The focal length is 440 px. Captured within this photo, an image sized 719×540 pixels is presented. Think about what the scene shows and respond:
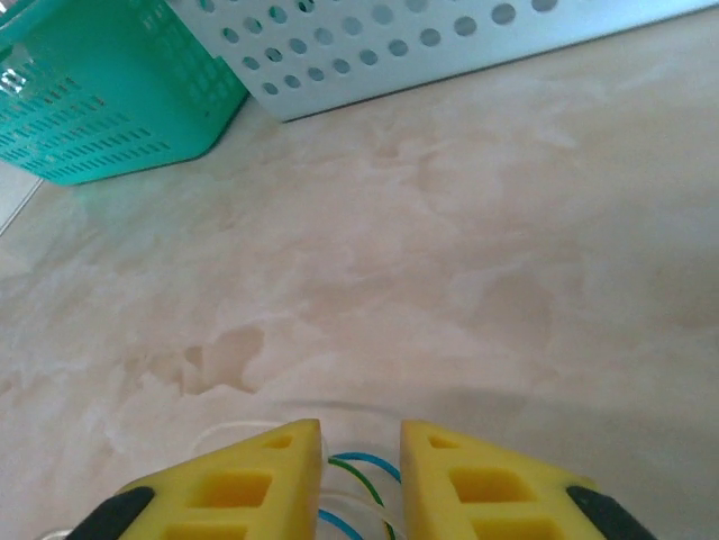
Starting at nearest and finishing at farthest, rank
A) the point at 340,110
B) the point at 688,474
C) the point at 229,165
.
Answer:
the point at 688,474, the point at 340,110, the point at 229,165

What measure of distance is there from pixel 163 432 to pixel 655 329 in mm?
157

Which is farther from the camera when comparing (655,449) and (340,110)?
(340,110)

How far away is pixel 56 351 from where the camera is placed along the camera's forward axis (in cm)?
22.6

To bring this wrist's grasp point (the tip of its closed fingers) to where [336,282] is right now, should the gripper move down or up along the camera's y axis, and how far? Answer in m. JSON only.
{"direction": "up", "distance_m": 0.032}

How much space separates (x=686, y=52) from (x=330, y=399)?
0.537ft

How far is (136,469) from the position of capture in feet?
0.503

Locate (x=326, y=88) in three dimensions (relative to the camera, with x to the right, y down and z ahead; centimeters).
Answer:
(-1.7, -9.3, 21.9)

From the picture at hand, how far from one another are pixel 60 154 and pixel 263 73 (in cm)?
17.9

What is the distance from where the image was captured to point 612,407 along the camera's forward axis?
0.322 ft

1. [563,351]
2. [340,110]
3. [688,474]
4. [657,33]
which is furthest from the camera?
[340,110]

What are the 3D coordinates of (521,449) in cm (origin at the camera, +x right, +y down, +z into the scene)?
(3.8, 4.0, 10.2)

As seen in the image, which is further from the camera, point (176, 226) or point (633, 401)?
point (176, 226)

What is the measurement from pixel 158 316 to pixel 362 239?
10.3 centimetres

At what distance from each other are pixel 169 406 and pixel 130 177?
0.710 feet

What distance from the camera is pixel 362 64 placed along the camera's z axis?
0.202 metres

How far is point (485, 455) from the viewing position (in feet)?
0.241

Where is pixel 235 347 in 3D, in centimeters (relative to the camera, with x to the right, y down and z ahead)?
(-4.7, 2.7, 16.6)

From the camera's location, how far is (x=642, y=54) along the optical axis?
155mm

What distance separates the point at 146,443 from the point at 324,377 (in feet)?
0.243

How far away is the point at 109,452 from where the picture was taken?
6.47 inches

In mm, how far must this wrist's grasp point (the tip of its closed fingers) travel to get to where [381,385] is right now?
36

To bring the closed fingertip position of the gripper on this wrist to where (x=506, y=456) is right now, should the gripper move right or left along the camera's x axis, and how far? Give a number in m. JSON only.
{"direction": "right", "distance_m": 0.024}

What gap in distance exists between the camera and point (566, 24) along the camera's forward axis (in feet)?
0.541

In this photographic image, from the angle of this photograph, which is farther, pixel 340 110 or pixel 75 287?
pixel 75 287

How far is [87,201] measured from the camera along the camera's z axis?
332 mm

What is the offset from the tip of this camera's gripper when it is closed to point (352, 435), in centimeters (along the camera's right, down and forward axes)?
(-0.3, 1.0, 3.0)
